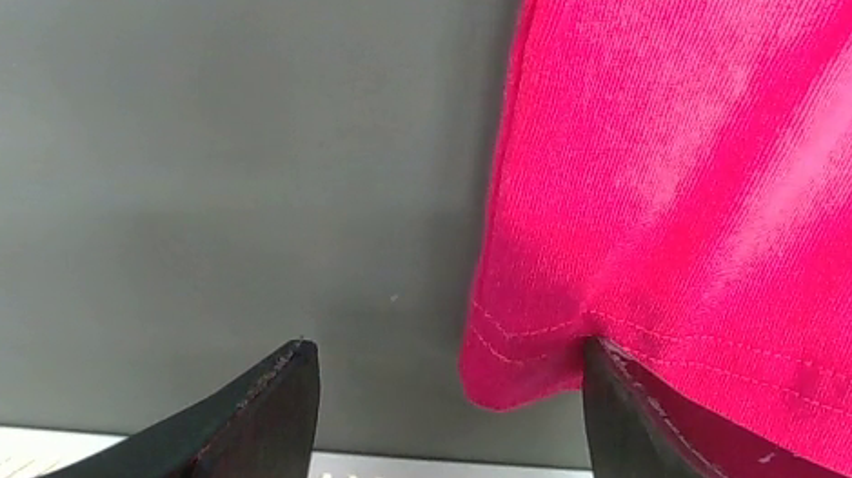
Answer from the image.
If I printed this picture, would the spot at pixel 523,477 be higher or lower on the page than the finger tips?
lower
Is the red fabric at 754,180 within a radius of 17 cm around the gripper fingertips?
yes
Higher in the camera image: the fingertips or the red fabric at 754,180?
the red fabric at 754,180
